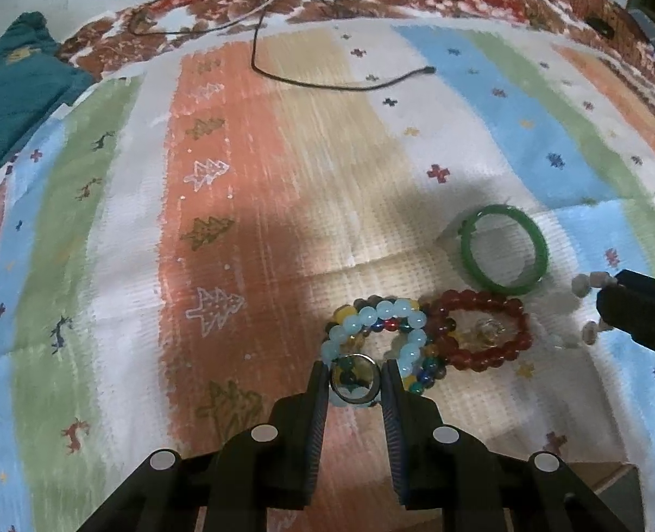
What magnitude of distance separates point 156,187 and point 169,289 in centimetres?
10.9

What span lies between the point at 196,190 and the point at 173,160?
0.055m

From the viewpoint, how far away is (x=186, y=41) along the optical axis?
0.431m

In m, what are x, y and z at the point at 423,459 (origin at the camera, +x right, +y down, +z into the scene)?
(0.022, 0.045, 0.066)

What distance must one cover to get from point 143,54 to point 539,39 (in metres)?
0.743

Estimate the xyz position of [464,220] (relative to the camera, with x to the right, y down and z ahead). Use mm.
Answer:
(104, -37, 240)

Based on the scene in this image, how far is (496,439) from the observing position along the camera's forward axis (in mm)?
168

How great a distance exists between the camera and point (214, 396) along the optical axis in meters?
0.186

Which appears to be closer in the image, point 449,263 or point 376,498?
point 376,498

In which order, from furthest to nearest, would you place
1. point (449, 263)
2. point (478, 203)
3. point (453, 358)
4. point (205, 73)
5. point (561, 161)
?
point (205, 73)
point (561, 161)
point (478, 203)
point (449, 263)
point (453, 358)

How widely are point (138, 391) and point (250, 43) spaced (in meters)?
0.457

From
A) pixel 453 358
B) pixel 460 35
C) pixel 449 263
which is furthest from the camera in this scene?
pixel 460 35

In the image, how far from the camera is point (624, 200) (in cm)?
25.3

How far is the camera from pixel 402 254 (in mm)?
231

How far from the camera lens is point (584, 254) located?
221mm

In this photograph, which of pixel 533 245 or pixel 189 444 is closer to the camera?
pixel 189 444

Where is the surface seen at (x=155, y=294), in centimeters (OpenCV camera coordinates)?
(-12.6, 1.9, 21.9)

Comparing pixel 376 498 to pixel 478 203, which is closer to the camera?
pixel 376 498

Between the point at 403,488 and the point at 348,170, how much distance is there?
0.244 m

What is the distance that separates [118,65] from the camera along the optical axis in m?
0.429

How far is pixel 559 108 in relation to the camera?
33.0cm

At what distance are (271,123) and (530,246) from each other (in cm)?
25.8

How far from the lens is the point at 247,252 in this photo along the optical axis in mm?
236
